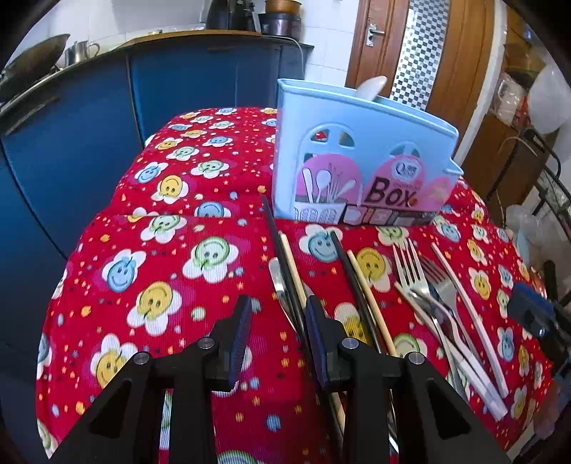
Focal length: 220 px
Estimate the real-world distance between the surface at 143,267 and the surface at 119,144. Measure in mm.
Just about 536 mm.
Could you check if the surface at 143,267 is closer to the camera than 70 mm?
No
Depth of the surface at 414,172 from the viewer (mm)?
That's 149 mm.
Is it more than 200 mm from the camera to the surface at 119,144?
Yes
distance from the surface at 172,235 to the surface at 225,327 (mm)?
106 mm
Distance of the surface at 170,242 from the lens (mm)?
Roughly 158 mm from the viewpoint.
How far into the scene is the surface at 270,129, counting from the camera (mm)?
About 309 mm from the camera.
